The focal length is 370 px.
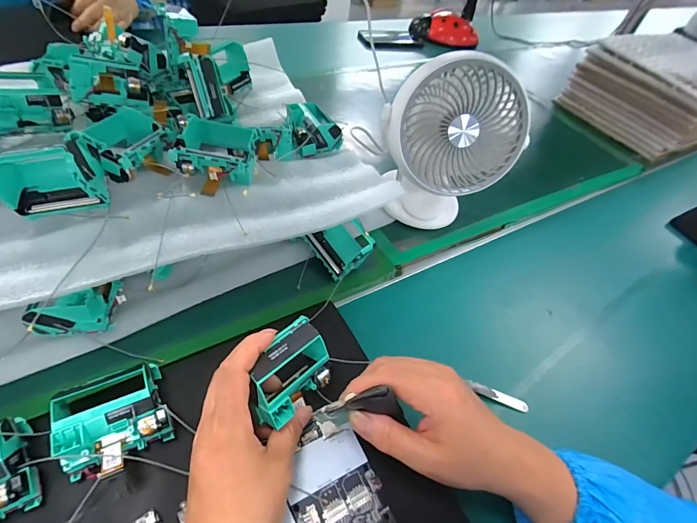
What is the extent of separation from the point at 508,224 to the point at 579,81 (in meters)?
0.463

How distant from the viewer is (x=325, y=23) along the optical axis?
1680 millimetres

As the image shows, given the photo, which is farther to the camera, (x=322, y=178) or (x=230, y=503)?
(x=322, y=178)

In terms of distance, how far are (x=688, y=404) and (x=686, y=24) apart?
143.6cm

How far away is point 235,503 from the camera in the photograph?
21.3 cm

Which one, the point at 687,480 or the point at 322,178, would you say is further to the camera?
the point at 687,480

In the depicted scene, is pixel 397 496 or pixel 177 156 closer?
pixel 397 496

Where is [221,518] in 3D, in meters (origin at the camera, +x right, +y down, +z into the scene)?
(-0.071, 0.144, 0.209)

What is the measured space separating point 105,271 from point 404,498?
0.287 meters

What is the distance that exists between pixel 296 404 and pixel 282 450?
0.041 metres

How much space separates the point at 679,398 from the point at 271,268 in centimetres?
57.2

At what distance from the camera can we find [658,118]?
67.7cm

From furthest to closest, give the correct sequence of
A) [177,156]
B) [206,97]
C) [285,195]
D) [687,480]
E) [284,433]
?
[687,480] → [206,97] → [285,195] → [177,156] → [284,433]

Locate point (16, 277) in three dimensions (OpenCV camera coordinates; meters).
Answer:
(-0.246, 0.012, 0.276)

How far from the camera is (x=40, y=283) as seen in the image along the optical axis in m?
0.274

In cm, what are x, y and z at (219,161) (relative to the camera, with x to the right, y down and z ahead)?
(-11.6, -9.0, 33.3)

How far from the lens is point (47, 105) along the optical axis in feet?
1.230

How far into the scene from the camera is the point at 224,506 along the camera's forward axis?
0.693 ft

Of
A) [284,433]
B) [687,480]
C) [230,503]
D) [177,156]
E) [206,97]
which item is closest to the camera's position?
[230,503]

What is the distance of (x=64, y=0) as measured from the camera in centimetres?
60.0

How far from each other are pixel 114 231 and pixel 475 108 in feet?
1.169

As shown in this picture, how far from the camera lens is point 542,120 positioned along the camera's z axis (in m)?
0.832

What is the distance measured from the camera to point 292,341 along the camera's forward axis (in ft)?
0.904
